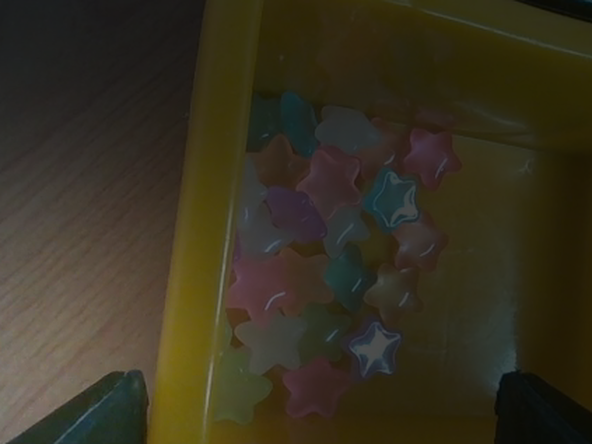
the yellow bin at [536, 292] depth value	201 mm
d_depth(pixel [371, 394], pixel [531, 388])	100 mm
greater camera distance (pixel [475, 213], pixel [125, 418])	pixel [475, 213]
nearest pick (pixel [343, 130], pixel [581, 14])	pixel [581, 14]
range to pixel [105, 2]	165 mm
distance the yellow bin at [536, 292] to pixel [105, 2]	177 mm
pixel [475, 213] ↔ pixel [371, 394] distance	73 mm
